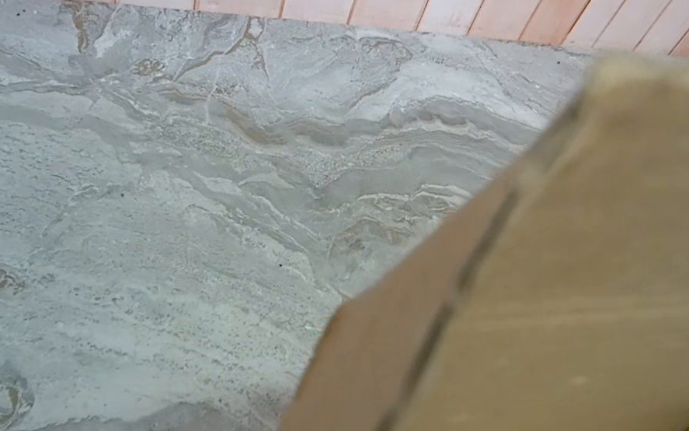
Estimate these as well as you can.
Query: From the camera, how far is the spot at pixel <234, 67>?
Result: ~41.0 cm
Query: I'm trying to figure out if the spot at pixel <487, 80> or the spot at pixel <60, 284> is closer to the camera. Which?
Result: the spot at pixel <60, 284>
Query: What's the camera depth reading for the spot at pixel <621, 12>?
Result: ~60.7 cm
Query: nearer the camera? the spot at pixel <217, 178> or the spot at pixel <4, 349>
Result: the spot at pixel <4, 349>
